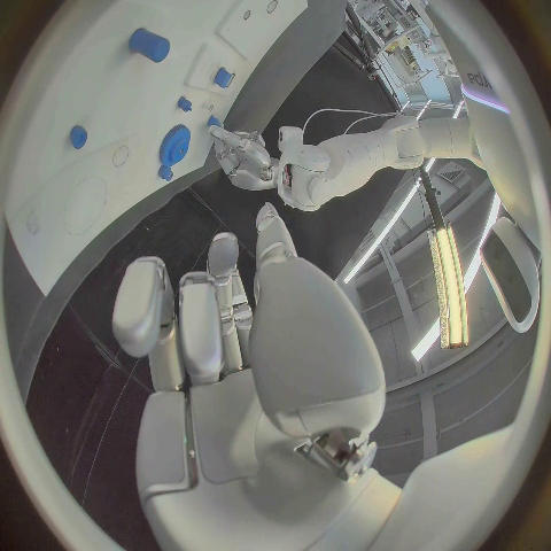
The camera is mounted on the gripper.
[INFO] depth of the spot at <366, 208>: 112.5 cm.
[INFO] the spot at <357, 240> range from camera: 121.3 cm.
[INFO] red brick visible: Nope.
